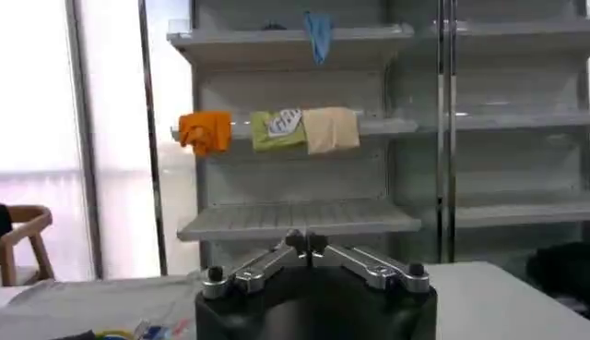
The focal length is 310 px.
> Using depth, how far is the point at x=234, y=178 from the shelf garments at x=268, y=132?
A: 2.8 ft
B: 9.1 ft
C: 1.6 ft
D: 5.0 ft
C
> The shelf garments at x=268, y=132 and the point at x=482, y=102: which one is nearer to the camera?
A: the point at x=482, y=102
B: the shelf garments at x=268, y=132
B
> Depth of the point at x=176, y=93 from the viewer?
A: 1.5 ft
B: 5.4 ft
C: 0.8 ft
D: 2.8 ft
B
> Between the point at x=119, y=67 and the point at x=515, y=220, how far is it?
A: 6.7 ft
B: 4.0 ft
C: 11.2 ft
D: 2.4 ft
A
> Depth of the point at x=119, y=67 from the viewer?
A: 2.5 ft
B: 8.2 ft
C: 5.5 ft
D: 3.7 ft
C
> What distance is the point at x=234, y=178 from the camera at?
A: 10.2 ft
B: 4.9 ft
B
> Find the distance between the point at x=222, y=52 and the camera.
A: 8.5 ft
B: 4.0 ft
B
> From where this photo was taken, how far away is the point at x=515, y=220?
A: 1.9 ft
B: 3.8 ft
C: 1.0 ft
B
